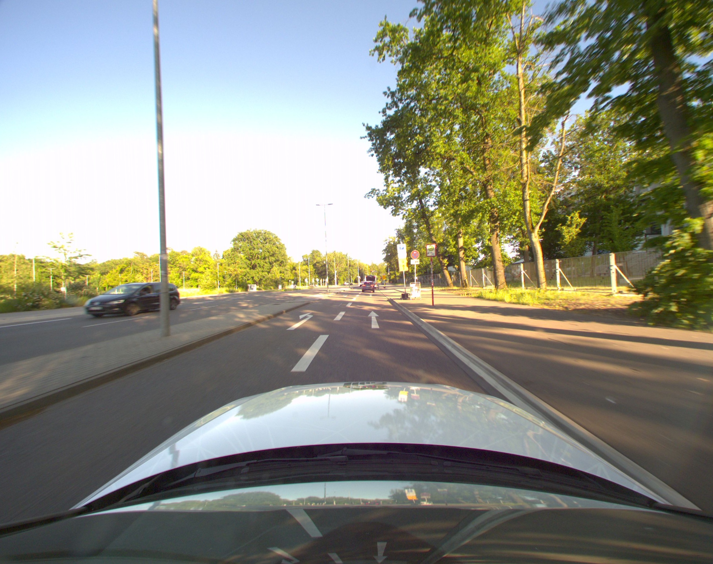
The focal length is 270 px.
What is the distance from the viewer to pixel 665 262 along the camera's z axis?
620cm

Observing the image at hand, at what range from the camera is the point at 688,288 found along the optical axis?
594cm

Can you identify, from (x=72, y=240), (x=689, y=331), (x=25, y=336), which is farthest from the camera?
(x=72, y=240)

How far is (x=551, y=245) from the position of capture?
34166 mm

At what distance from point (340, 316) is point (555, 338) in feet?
24.5

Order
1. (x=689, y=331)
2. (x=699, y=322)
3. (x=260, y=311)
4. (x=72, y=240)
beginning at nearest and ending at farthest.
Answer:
(x=689, y=331) < (x=699, y=322) < (x=260, y=311) < (x=72, y=240)

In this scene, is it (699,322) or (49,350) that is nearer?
(699,322)

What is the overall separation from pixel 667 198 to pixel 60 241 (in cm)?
3651

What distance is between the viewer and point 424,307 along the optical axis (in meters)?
12.5

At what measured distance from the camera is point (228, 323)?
29.3 ft

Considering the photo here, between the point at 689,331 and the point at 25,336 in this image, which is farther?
the point at 25,336

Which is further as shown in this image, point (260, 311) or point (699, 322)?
point (260, 311)

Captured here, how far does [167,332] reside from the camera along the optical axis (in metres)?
7.11

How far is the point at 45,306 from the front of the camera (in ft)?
64.4

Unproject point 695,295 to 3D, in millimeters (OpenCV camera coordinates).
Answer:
(7421, 329, 5926)

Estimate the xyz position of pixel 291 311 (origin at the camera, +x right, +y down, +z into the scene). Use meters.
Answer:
(-3.58, 1.56, 13.74)

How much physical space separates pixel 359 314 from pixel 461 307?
4.53 metres

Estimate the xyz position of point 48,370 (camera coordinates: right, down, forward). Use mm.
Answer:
(-5052, 1427, 4300)

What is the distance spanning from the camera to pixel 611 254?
12112 mm

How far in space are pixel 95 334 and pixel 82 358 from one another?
4.28 meters

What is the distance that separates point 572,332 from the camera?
5.91 m

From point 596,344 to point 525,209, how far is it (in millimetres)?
10984

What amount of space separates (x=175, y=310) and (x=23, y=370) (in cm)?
1208
